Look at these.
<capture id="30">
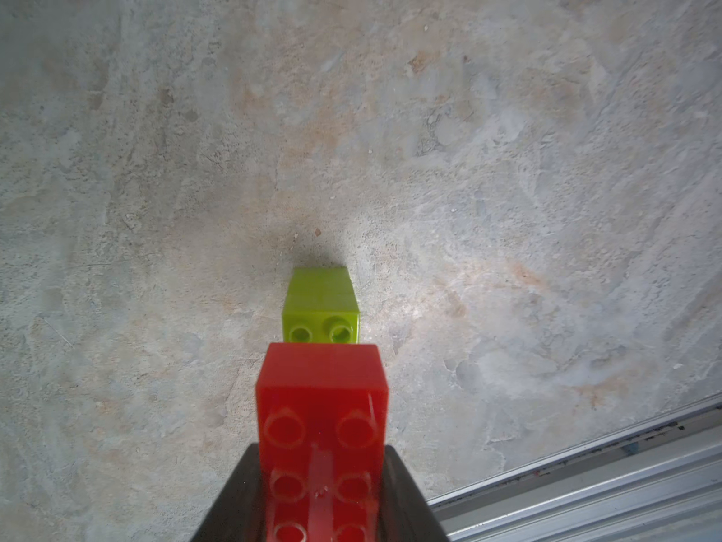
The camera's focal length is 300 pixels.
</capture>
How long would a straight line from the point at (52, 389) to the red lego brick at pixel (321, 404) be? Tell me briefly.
Around 218 millimeters.
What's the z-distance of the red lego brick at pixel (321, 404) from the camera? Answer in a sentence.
It's 64 millimeters away.
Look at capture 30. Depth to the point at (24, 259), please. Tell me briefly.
Depth: 144 millimeters.
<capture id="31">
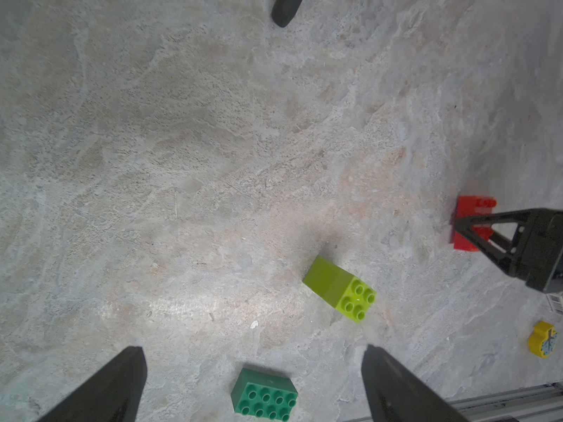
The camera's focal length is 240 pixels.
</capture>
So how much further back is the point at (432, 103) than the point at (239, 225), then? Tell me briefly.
Just about 74 millimeters.
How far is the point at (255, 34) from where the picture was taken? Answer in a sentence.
It's 198 millimeters away.
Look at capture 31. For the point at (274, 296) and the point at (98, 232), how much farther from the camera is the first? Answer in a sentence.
It's 70 millimeters deeper.
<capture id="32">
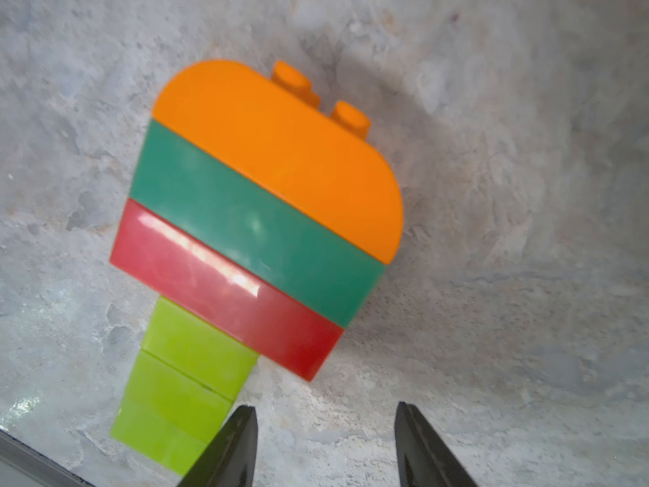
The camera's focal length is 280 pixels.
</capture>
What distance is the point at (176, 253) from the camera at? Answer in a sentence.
That's 74 millimeters.
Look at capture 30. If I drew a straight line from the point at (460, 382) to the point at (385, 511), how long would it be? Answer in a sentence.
The distance is about 155 millimeters.
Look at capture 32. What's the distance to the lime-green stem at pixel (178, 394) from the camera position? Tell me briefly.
Approximately 93 millimeters.
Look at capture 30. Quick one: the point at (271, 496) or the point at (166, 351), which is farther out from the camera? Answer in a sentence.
It's the point at (166, 351).
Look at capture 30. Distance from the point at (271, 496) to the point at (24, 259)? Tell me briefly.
Estimated: 190 millimeters.
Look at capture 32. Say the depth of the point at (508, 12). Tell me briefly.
Looks like 80 millimeters.
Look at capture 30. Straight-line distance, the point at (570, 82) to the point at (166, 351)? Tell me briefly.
Approximately 249 millimeters.
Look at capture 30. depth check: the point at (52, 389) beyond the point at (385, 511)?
yes
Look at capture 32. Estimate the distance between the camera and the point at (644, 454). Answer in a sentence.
The camera is 105 millimeters from the point at (644, 454).
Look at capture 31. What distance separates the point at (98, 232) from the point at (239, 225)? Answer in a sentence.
They're about 111 millimeters apart.
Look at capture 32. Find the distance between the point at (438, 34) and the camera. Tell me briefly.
About 83 millimeters.
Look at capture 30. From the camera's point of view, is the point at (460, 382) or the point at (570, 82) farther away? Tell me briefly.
The point at (460, 382).
